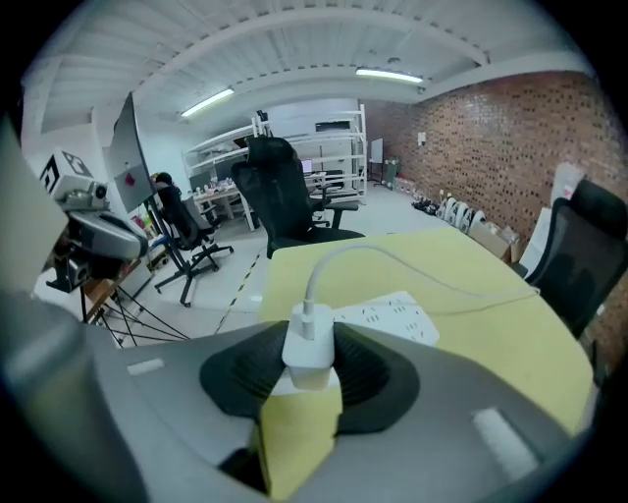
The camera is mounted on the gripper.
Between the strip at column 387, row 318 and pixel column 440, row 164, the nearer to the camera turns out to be the strip at column 387, row 318.
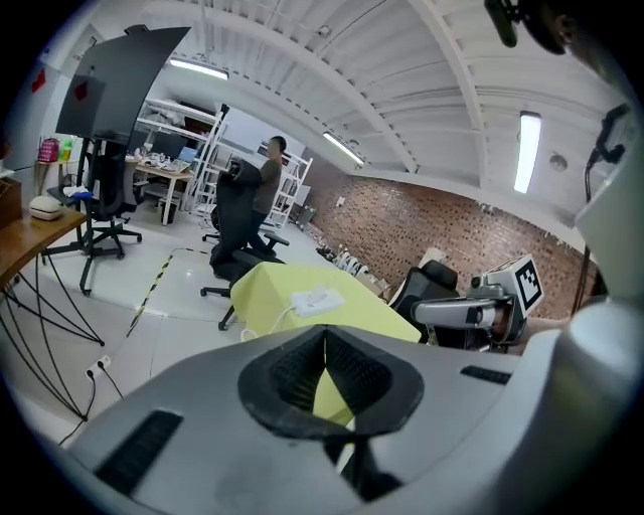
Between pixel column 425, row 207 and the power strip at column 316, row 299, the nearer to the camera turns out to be the power strip at column 316, row 299.
